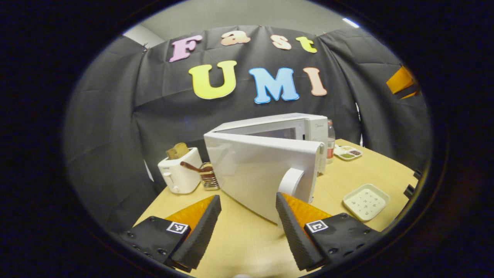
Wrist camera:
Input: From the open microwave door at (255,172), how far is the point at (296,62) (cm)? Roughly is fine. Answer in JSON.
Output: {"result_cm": 110}
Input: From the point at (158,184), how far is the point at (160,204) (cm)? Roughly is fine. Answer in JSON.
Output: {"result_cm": 52}
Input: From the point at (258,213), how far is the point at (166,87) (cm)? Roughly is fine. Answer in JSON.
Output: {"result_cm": 98}
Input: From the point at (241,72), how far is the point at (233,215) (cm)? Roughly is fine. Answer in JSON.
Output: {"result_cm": 94}
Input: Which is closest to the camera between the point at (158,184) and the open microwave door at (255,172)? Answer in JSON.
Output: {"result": "open microwave door at (255,172)"}
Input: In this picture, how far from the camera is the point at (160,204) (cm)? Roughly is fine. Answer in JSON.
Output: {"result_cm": 36}
